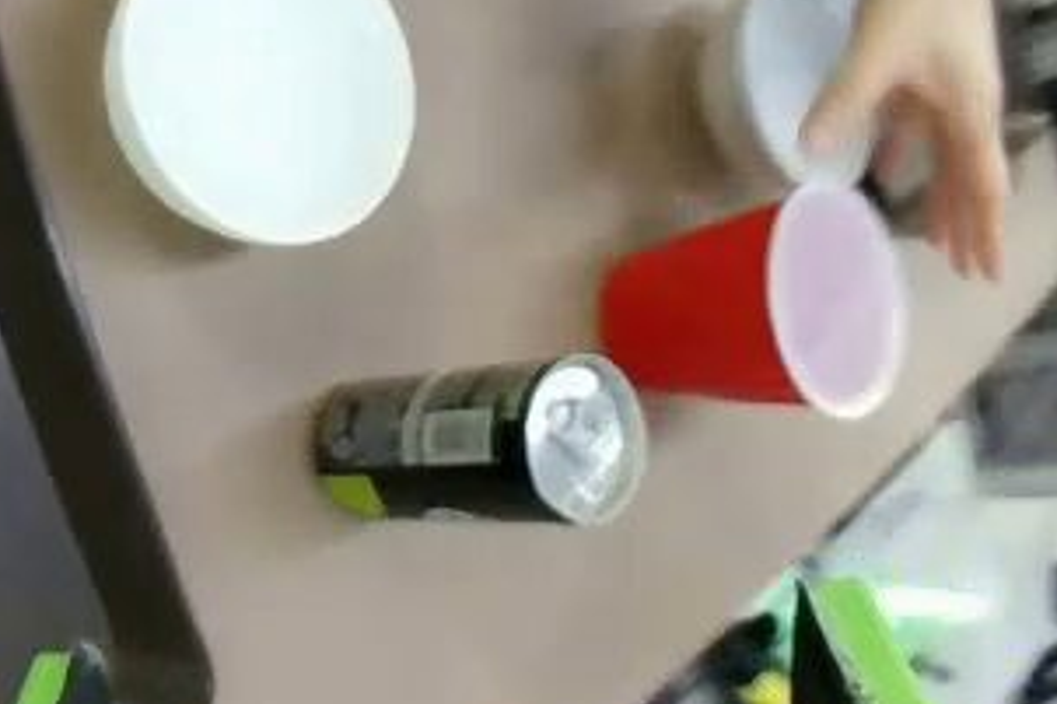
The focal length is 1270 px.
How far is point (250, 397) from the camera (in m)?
0.47
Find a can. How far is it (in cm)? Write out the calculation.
Pixel: (516, 439)
Opposite edges: (481, 369), (481, 516)
Size in pixels = 516 - 369 = 147 px
Actual size ≈ 4.8 cm
Distance = focal length × actual size / size in pixels = 1270 × 4.8 / 147 = 41.5 cm
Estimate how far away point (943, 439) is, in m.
1.05
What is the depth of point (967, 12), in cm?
46.4
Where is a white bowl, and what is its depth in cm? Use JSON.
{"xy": [260, 61], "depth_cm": 43.9}
